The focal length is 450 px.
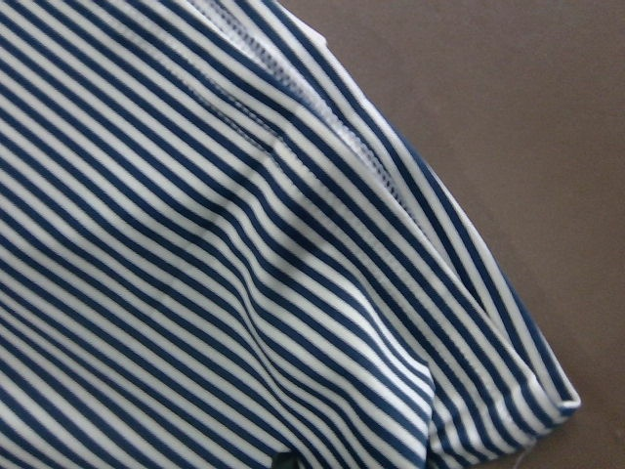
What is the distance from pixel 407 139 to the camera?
154 millimetres

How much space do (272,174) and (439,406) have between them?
91 mm

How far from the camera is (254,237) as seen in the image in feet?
0.474

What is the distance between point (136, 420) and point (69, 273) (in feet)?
0.175

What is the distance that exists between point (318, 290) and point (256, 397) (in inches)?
1.65

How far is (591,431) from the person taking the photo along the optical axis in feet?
0.489

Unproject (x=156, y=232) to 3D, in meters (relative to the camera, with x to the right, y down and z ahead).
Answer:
(-0.051, 0.000, 0.147)

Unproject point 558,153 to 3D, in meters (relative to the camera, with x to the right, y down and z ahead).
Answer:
(0.083, -0.027, 0.154)

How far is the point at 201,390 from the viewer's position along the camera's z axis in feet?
0.486

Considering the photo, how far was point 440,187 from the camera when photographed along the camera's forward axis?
5.81 inches

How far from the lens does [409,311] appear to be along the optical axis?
0.474 feet

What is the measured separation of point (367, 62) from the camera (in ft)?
0.511

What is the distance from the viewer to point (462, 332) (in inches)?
5.61

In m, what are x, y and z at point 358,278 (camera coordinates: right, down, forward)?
(0.015, 0.015, 0.146)

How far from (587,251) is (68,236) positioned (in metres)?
0.172

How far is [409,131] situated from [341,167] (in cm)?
3.0

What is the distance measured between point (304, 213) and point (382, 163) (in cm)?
3.1

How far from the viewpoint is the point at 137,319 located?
0.150 metres
